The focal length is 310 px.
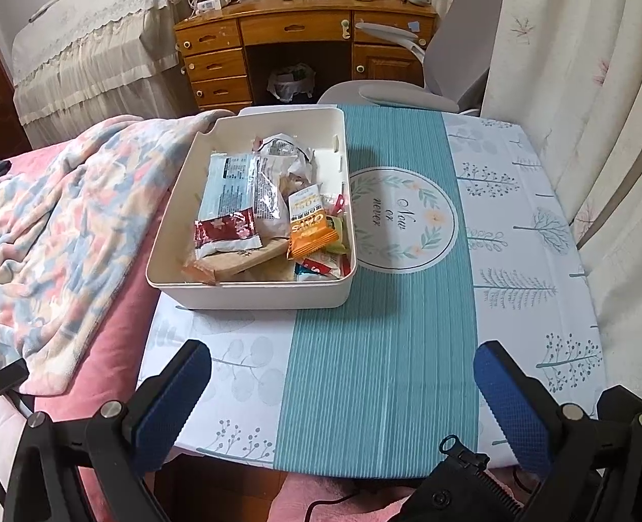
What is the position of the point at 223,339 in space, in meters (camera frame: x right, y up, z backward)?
(-0.123, -0.099, -0.376)

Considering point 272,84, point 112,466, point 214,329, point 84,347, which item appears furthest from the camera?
point 272,84

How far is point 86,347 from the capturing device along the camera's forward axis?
0.502m

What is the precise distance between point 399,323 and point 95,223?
0.756 meters

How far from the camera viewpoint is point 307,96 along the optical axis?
1.594m

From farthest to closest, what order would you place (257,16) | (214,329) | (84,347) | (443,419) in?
(257,16)
(84,347)
(214,329)
(443,419)

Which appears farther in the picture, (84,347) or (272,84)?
(272,84)

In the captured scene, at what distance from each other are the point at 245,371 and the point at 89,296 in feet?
1.482

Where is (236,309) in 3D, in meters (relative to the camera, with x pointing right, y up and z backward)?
(-0.106, -0.061, -0.383)

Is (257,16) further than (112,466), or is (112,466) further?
(257,16)

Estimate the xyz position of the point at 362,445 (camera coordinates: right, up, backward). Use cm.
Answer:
(4.2, -20.3, -30.1)

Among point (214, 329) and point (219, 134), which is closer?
point (214, 329)

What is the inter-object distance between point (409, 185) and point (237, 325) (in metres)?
0.339

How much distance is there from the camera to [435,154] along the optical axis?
0.526 metres

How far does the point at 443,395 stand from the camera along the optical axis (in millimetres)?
321

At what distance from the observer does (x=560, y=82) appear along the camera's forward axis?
39.7cm

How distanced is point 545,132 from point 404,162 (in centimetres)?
33.0

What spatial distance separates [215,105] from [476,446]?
1714 millimetres

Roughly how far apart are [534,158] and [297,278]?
1.799 feet

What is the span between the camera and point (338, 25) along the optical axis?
1.027 metres

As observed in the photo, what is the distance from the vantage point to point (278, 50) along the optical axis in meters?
1.495

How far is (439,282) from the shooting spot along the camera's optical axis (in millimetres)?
396

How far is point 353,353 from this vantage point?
1.174 feet
